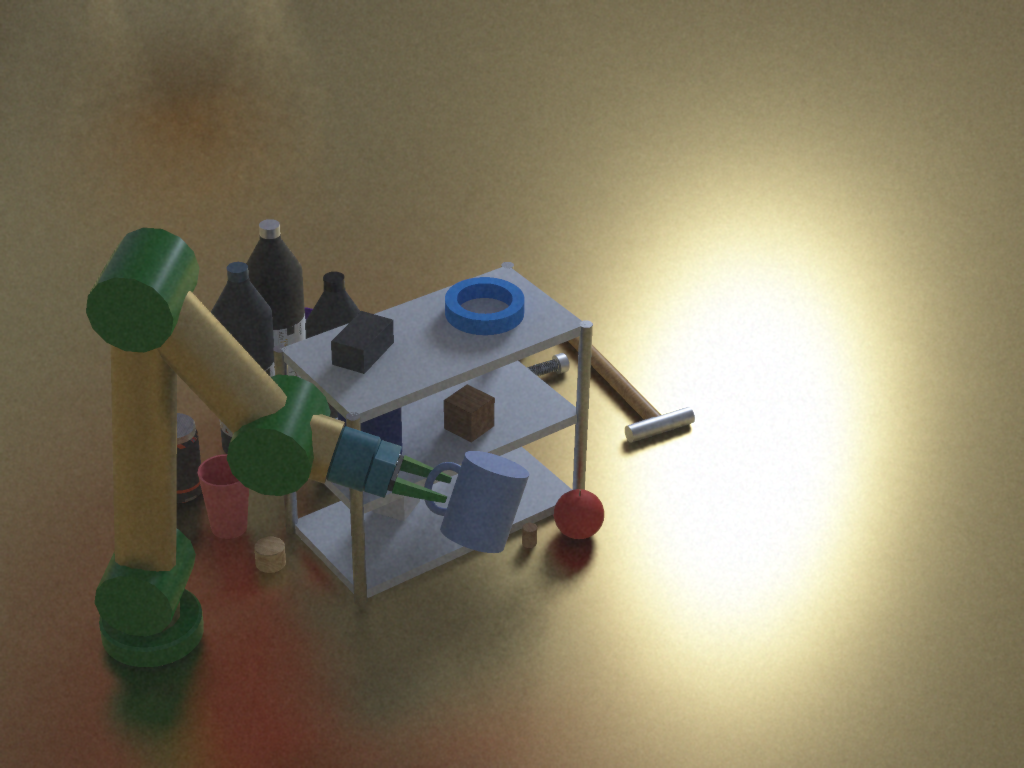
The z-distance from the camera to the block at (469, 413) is 2.56 metres.
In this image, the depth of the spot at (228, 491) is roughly 2.60 metres.
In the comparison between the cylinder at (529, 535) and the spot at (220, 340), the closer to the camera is the spot at (220, 340).
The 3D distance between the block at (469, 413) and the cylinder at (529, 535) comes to 0.21 metres.
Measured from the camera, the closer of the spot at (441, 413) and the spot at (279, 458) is the spot at (279, 458).
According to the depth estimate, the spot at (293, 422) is 2.23 metres from the camera.
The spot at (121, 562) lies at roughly 2.39 metres from the camera.
